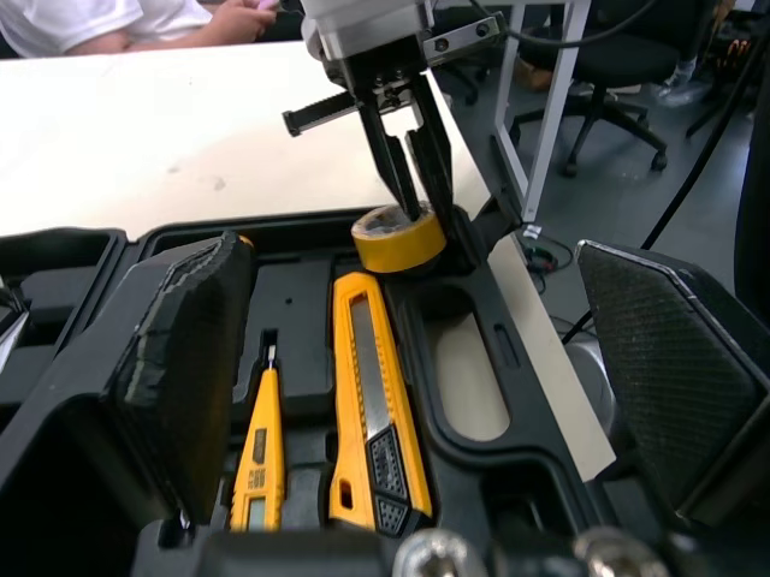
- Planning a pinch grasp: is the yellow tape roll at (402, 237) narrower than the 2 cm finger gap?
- no
